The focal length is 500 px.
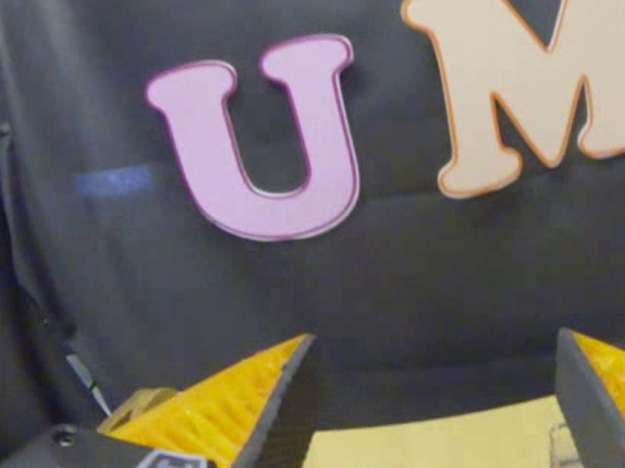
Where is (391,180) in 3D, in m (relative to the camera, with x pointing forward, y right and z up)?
(0.637, 0.102, 0.080)

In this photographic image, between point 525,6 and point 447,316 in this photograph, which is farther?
point 447,316

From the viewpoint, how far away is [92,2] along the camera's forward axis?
0.630 metres

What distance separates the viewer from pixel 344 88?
23.99 inches

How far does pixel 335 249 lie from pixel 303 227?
55 mm

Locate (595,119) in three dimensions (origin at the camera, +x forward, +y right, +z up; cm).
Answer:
(57.1, 37.4, 17.0)

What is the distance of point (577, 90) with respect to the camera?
0.562 m

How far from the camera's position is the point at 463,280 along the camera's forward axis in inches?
26.38

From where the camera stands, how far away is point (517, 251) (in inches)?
25.43

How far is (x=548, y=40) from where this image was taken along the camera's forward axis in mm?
548

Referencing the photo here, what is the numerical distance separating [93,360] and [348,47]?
715mm

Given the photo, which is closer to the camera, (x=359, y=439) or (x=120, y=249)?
(x=359, y=439)

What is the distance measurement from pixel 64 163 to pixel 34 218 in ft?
0.391

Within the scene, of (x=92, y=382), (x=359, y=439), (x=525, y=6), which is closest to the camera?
(x=525, y=6)

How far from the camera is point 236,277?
71.4 centimetres

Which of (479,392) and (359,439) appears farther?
(479,392)

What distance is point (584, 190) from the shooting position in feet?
1.986

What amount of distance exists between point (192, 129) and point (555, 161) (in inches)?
19.47

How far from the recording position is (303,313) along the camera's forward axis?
72.0cm

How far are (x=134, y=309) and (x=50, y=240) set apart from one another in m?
0.181

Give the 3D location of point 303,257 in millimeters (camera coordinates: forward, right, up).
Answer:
(690, -14, -37)

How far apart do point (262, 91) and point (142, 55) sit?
0.195 meters

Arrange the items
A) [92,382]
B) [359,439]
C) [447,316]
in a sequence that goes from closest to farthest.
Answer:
[359,439]
[447,316]
[92,382]
